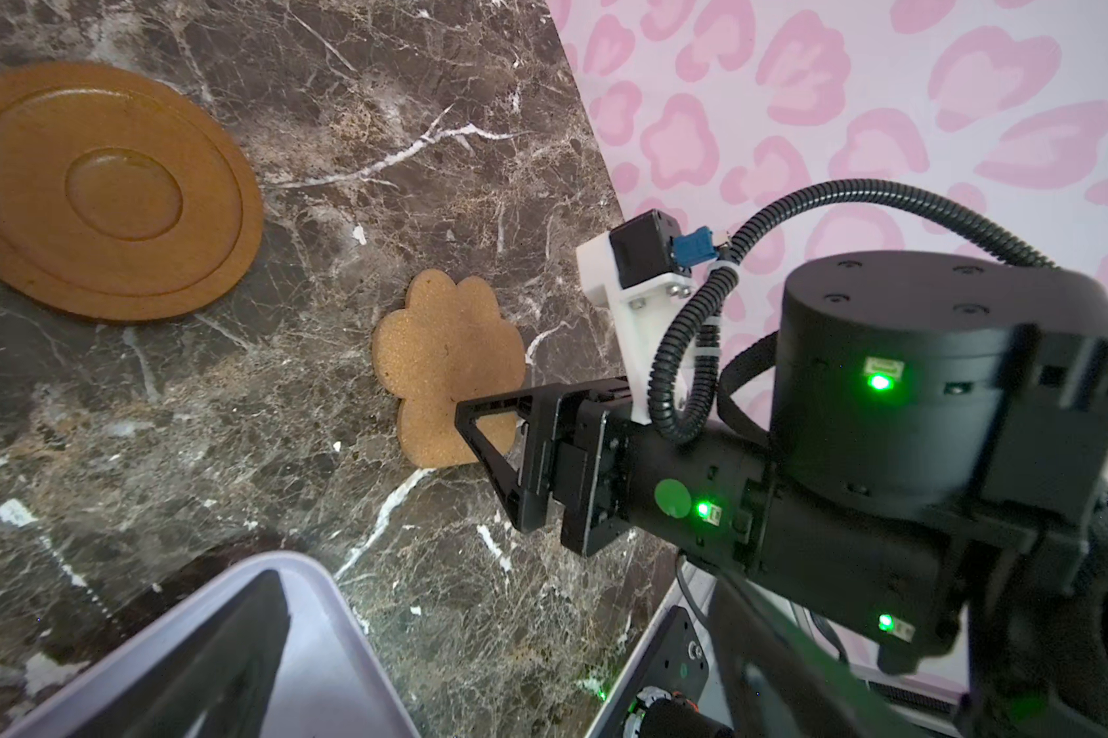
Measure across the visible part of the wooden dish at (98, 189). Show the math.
Actual size ~ 10.6 cm
Opposite edges: (55, 307), (138, 75)
Size in the image = sqrt((138 - 55)**2 + (307 - 75)**2) = 246 px
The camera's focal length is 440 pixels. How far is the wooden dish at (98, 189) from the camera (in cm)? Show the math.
Distance = focal length * actual size / size in the image = 440 * 10.6 / 246 = 19.0 cm
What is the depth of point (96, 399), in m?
0.185
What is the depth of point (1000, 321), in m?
0.104
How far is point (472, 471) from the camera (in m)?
0.295
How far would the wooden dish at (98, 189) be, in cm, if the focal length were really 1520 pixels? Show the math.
Distance = focal length * actual size / size in the image = 1520 * 10.6 / 246 = 65.5 cm
